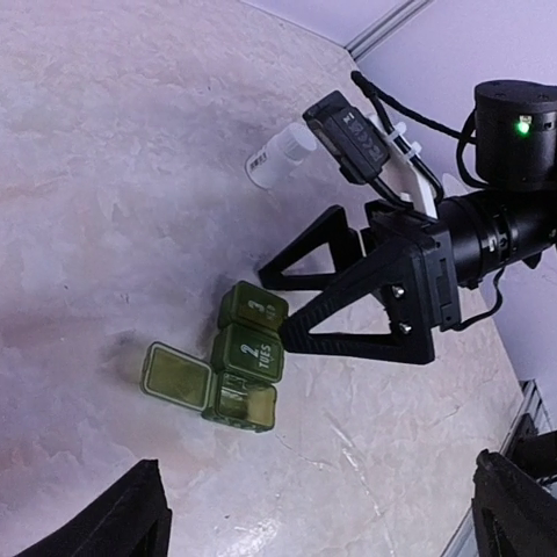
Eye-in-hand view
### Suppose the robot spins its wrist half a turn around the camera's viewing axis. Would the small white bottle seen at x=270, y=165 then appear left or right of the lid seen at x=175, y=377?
left

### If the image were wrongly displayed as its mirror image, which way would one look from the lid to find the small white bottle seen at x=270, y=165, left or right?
left

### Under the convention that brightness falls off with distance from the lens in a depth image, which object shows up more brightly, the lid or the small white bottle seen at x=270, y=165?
the lid

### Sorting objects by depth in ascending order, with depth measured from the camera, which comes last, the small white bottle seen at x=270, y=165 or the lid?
the small white bottle

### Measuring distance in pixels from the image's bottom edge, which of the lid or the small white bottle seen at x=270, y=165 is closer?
the lid

